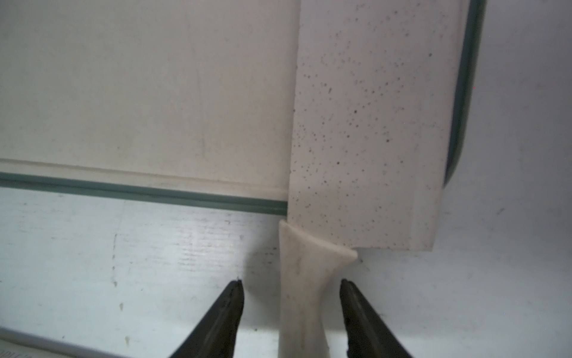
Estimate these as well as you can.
Q: Estimate the distance between the camera and the knife at (x=371, y=124). In centimeters, please. Round it.
A: about 8 centimetres
Q: Compute the depth of the cutting board at (x=155, y=92) in camera coordinates. In centimeters, please. Round it.
A: about 9 centimetres
Q: Which has the lower depth value, the spot at (x=58, y=34) or the spot at (x=145, y=334)?
A: the spot at (x=58, y=34)
Q: I'd like the distance from the camera to the spot at (x=295, y=34). In centimeters, please. Round it.
A: about 9 centimetres
Q: How far from the camera would you say the spot at (x=440, y=341) is? In centimeters, please. Round it.
A: about 11 centimetres
